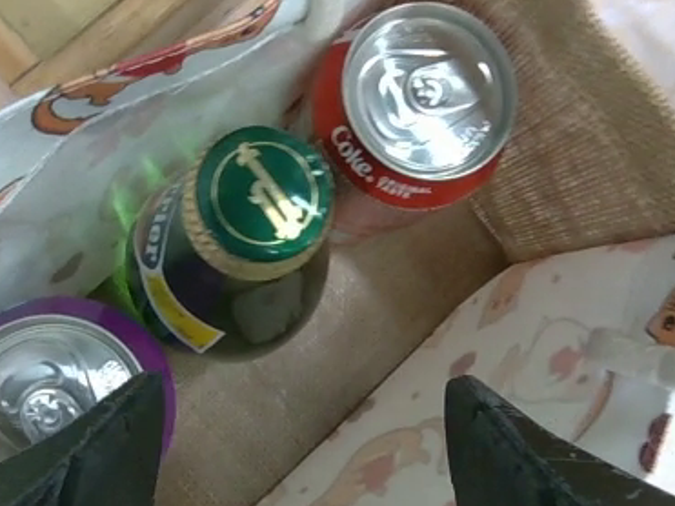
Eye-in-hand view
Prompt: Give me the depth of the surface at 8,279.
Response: 199 mm.

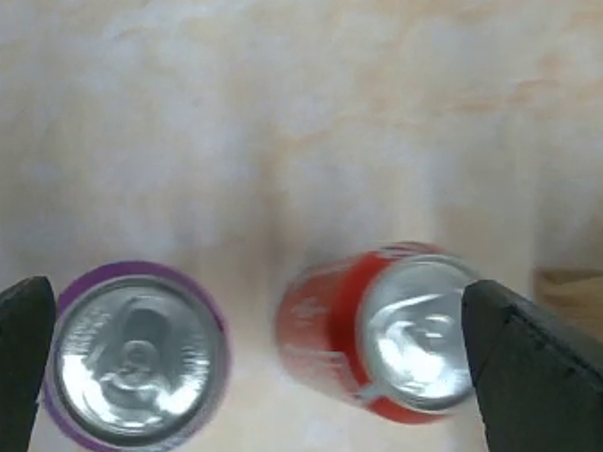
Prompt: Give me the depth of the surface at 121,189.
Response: 336 mm.

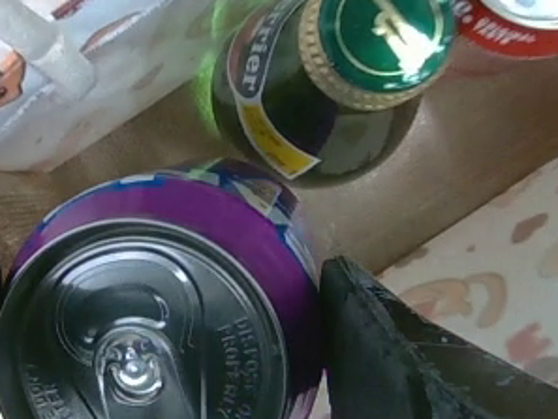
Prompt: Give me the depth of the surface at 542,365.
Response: 218 mm.

